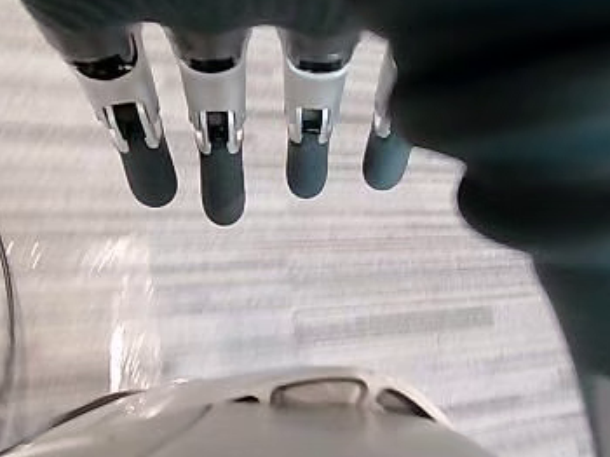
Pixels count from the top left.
Input: Estimate depth: the point at (365, 267).
Output: 657 mm.
Input: Estimate depth: the point at (110, 4).
Output: 82 mm.
Input: Estimate depth: the point at (447, 403).
Output: 654 mm.
Input: Estimate depth: the point at (189, 9).
Output: 84 mm.
